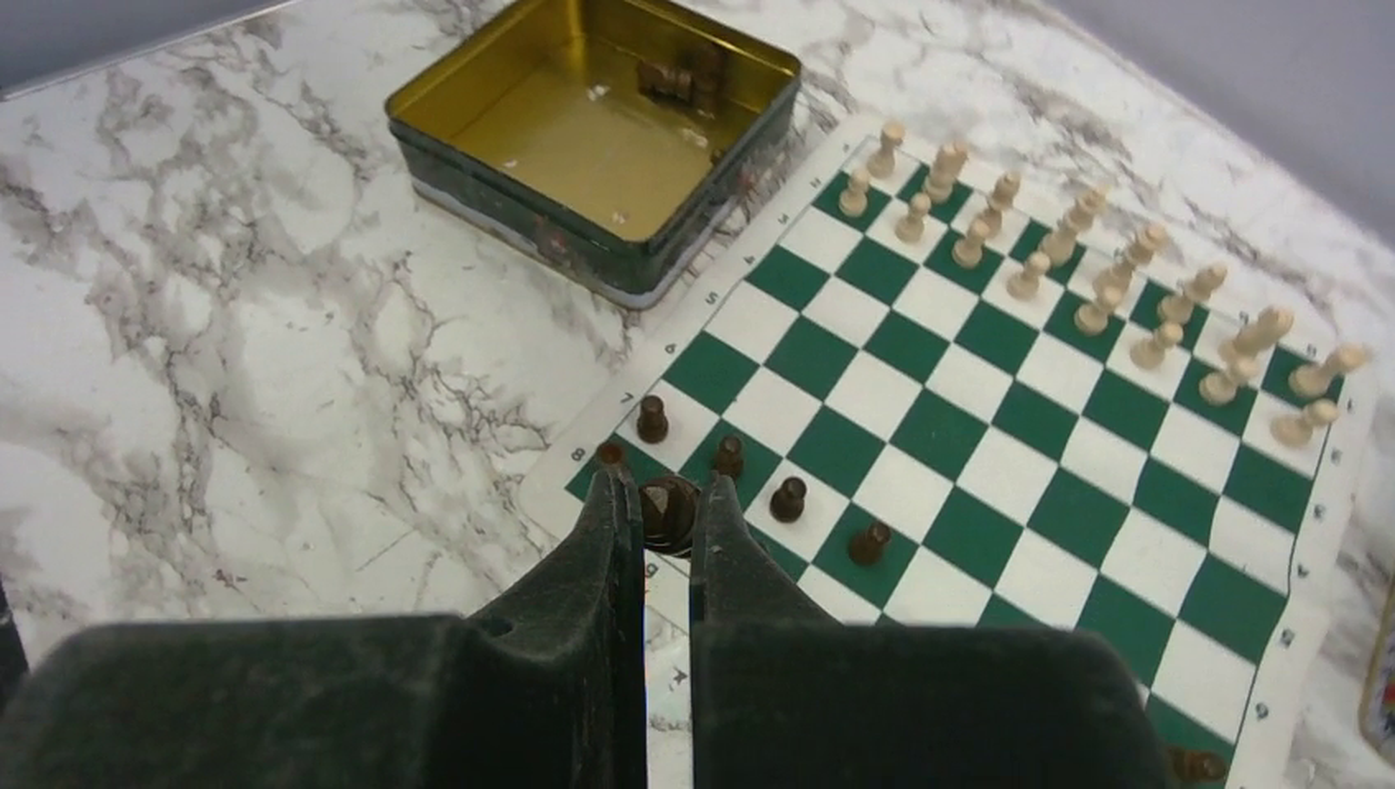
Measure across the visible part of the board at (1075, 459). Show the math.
Real size ≈ 34.1 cm
Opposite edges: (675, 311), (1334, 556)
Apparent size = √((1334 − 675)² + (556 − 311)²) = 703 px
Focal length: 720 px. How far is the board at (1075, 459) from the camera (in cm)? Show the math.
Distance = focal length × real size ÷ apparent size = 720 × 34.1 ÷ 703 = 34.9 cm
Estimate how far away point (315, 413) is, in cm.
34.6
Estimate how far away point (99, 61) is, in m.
0.474
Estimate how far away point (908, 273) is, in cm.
40.2
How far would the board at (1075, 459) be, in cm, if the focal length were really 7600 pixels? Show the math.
Distance = focal length × real size ÷ apparent size = 7600 × 34.1 ÷ 703 = 368.6 cm
